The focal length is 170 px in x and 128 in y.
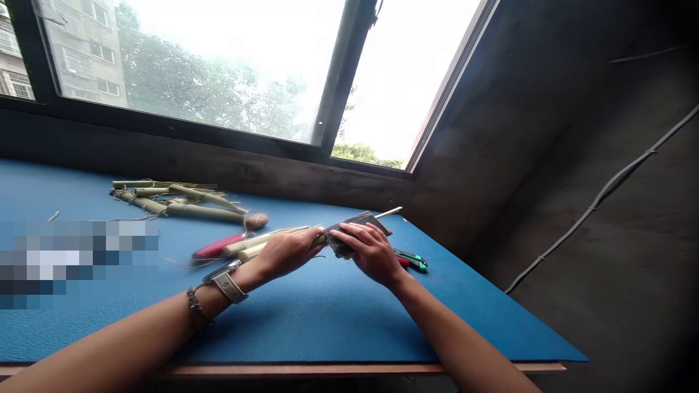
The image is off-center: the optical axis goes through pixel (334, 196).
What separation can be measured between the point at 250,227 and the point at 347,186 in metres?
0.491

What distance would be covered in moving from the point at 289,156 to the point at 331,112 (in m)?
0.281

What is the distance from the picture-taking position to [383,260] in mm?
250

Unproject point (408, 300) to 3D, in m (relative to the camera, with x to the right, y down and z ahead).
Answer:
(0.101, 0.189, 0.234)

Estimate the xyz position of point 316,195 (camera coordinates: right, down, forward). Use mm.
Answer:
(-88, -2, 801)

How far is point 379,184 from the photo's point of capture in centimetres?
80.2

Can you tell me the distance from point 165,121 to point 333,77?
0.651 metres

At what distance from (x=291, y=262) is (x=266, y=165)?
1.946 ft

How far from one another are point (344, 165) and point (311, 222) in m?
0.404

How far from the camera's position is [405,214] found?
0.859 meters

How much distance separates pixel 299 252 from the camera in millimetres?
244

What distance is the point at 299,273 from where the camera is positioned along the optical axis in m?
0.314

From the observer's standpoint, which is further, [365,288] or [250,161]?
[250,161]

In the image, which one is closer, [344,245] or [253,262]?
[253,262]

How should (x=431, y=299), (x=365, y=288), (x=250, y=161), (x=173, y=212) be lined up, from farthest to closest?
(x=250, y=161)
(x=173, y=212)
(x=365, y=288)
(x=431, y=299)

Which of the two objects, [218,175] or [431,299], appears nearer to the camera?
[431,299]

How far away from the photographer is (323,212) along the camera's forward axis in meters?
0.844

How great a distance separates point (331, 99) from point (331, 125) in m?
0.114

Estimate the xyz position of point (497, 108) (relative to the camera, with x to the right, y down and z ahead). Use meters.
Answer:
(0.667, -0.479, 0.701)

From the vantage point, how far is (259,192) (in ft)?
2.482

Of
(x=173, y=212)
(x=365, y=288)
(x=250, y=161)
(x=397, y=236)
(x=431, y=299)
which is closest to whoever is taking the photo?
(x=431, y=299)

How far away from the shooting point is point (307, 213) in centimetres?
83.9

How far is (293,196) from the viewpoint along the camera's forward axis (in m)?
0.789
